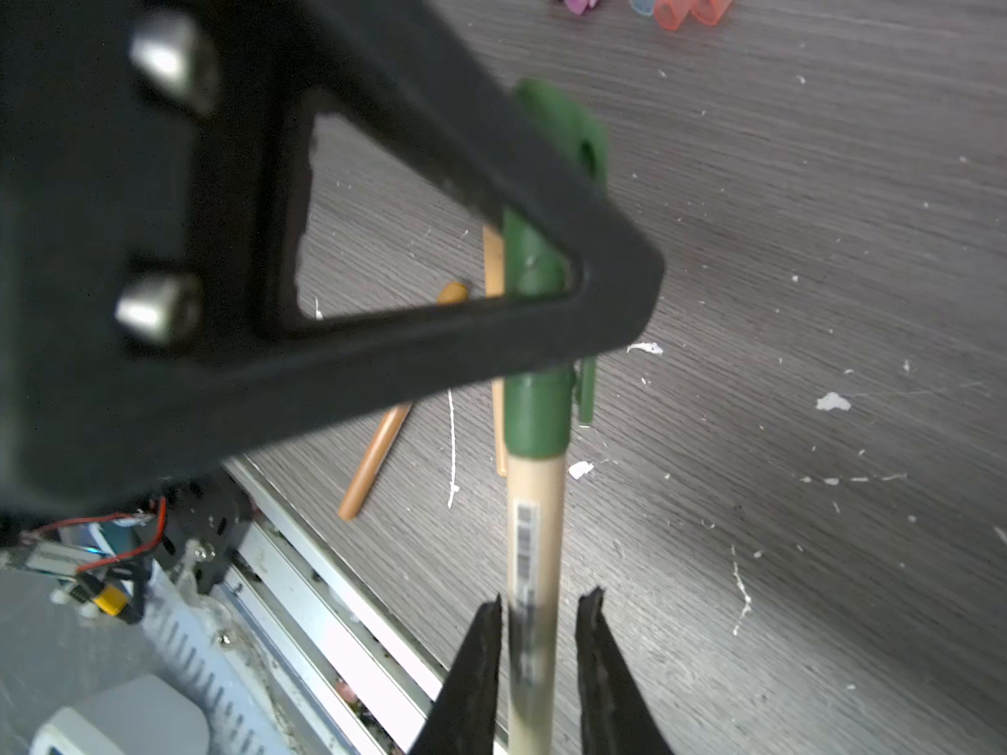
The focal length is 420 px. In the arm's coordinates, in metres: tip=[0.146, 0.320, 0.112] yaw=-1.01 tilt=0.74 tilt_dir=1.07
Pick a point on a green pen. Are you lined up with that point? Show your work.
Green pen: at (527, 654)
Going straight down, the gripper lands at: (537, 622)
Offset right in the picture ~ 0.005 m, ignoring height (the point only appears left of the landing spot because of the viewpoint)
Offset up in the picture ~ 0.000 m
Picture right, in the arm's axes = (cos(yaw), sin(yaw)) = (cos(-1.01), sin(-1.01)) = (0.532, -0.847)
Picture up, in the arm's axes = (-sin(yaw), cos(yaw)) = (0.847, 0.532)
Move = offset right * picture right + offset up * picture up = 0.005 * (0.532, -0.847) + 0.000 * (0.847, 0.532) = (0.003, -0.004) m
Goal = tip + move = (0.146, 0.320) + (0.003, -0.004) = (0.149, 0.316) m
Length of the move = sqrt(0.003**2 + (-0.004)**2) = 0.005 m
Lined up (within 0.02 m)? 0.005 < 0.02, so yes
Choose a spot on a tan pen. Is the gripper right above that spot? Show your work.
Tan pen: at (372, 457)
Going straight down, the gripper lands at: (537, 622)
Offset right in the picture ~ -0.136 m
Offset up in the picture ~ 0.033 m
Picture right, in the arm's axes = (cos(yaw), sin(yaw)) = (cos(-1.01), sin(-1.01)) = (0.532, -0.847)
Picture up, in the arm's axes = (-sin(yaw), cos(yaw)) = (0.847, 0.532)
Move = offset right * picture right + offset up * picture up = -0.136 * (0.532, -0.847) + 0.033 * (0.847, 0.532) = (-0.044, 0.133) m
Goal = tip + move = (0.146, 0.320) + (-0.044, 0.133) = (0.102, 0.453) m
Length of the move = sqrt((-0.044)**2 + 0.133**2) = 0.140 m
Lined up (within 0.02 m)? 0.140 >= 0.02, so no
